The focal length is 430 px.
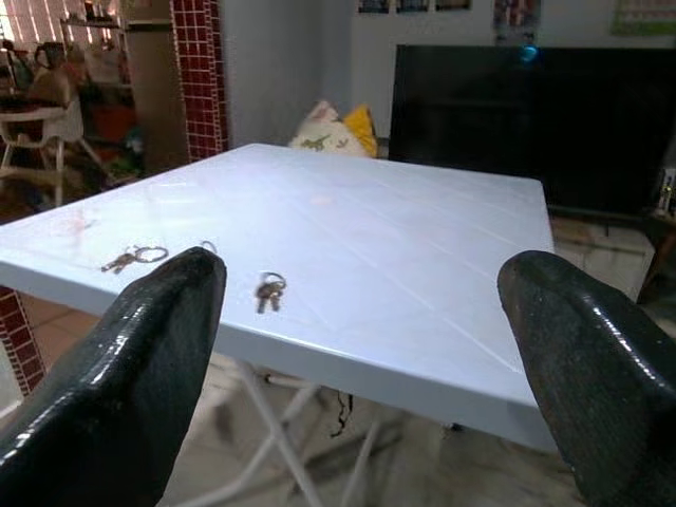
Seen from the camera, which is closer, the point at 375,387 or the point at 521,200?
the point at 375,387

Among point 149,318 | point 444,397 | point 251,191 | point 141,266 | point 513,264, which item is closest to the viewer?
point 149,318

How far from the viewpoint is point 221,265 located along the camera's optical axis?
0.097 metres

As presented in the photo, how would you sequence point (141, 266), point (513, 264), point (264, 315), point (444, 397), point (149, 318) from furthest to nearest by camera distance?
point (141, 266) → point (264, 315) → point (444, 397) → point (513, 264) → point (149, 318)

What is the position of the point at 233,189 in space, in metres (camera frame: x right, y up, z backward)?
(-0.203, 0.115, -0.827)

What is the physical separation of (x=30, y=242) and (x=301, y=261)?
37.5cm

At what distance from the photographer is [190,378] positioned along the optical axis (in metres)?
0.077

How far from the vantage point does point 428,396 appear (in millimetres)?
353

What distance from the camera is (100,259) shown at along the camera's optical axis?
536 millimetres

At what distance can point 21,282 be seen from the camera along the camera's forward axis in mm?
520

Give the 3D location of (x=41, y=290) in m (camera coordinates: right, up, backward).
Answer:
(-0.356, -0.050, -0.508)

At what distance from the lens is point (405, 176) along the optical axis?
3.058ft

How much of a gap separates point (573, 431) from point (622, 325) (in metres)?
0.021

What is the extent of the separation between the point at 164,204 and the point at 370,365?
52.7cm

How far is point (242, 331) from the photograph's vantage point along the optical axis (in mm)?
409

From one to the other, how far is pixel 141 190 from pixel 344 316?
0.559 metres

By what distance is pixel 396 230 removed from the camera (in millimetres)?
654

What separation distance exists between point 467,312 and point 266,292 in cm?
21.7

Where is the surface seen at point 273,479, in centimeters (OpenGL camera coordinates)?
(-15.2, -53.5, -98.7)

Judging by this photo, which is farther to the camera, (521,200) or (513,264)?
(521,200)

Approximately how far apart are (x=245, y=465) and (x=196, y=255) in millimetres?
1089

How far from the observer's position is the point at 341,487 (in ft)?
3.211
